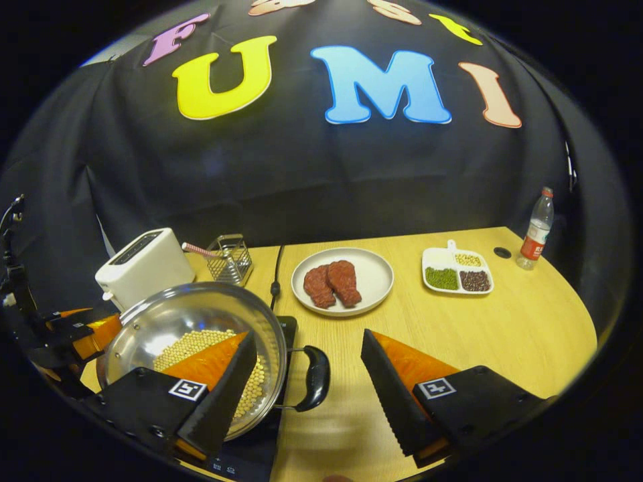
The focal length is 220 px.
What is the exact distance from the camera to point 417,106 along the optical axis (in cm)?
41.9

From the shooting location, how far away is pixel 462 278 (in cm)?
37.3

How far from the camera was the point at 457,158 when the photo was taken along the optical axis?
48.2 centimetres

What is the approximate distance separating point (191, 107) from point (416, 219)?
747 millimetres

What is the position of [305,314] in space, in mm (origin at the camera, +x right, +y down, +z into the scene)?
(-27, 153, 370)

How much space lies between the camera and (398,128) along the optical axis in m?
0.459

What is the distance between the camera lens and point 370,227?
60.6 centimetres

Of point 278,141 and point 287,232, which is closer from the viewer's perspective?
point 278,141

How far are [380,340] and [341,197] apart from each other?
0.489 m

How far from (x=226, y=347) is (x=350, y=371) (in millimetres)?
222

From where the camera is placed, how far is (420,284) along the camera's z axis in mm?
404

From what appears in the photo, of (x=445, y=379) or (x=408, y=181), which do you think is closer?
(x=445, y=379)

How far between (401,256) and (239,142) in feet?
1.753

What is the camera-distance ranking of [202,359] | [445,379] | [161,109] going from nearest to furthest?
1. [445,379]
2. [202,359]
3. [161,109]

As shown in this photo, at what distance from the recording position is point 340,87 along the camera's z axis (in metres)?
0.406

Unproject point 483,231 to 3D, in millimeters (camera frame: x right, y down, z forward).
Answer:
(527, -37, 554)

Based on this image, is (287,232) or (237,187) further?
(287,232)

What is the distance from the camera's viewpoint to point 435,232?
0.601 meters

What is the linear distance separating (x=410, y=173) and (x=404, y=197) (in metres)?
0.077

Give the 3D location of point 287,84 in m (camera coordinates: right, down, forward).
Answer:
(-0.077, -0.454, 0.402)

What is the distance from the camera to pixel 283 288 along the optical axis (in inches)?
17.39

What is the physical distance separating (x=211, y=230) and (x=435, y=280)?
2.105 ft

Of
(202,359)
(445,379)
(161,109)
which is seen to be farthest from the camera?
(161,109)
